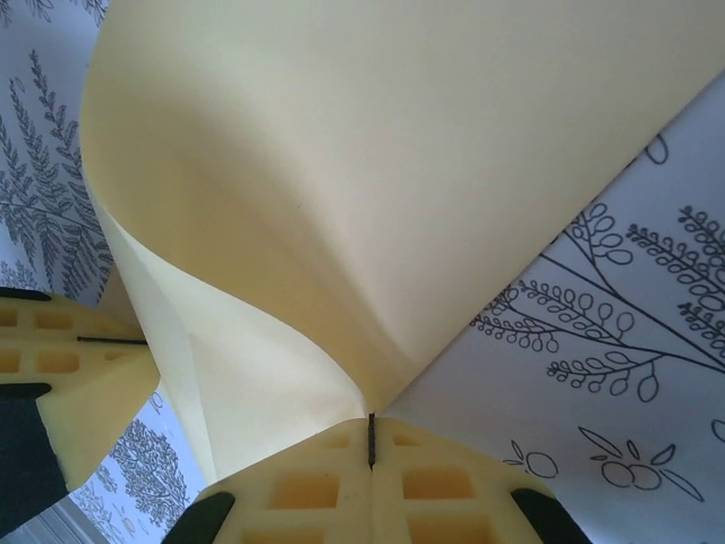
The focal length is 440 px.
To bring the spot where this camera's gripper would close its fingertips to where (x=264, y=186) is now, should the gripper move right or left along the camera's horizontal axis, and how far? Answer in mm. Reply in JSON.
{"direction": "left", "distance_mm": 22}

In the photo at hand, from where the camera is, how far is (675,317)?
65 mm

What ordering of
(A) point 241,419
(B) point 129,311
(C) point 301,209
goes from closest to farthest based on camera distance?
(C) point 301,209
(A) point 241,419
(B) point 129,311

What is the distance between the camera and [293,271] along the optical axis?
9.3 centimetres

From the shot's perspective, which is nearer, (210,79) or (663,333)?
(663,333)

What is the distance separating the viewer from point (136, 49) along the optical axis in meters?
0.098

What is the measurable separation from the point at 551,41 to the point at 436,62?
17 mm

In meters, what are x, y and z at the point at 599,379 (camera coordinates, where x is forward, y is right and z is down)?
(0.073, 0.039, 0.018)

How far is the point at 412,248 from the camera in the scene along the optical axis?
0.262 feet

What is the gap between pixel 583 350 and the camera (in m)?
0.073

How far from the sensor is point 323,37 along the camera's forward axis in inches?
3.04

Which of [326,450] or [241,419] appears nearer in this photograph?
[326,450]

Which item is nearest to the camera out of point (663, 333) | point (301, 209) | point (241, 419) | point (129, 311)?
point (663, 333)

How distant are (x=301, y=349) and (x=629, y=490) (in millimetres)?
66

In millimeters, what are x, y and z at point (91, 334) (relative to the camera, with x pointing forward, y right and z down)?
(133, -83, 19)

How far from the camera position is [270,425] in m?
0.111

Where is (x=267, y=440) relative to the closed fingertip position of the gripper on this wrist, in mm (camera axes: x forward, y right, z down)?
(20, -26, 8)

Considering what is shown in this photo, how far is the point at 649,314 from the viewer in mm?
66

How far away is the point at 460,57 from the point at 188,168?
0.064 m

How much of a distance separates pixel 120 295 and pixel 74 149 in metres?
0.048

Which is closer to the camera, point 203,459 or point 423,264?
point 423,264

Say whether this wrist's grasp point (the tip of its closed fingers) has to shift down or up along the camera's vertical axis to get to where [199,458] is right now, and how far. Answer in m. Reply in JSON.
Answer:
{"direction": "down", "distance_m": 0.021}

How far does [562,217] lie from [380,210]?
3.1 cm

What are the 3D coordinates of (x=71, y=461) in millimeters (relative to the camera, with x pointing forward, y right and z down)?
(117, -79, 51)

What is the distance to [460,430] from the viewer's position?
0.299 feet

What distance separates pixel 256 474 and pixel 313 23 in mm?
76

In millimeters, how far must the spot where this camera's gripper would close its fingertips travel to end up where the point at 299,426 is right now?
21
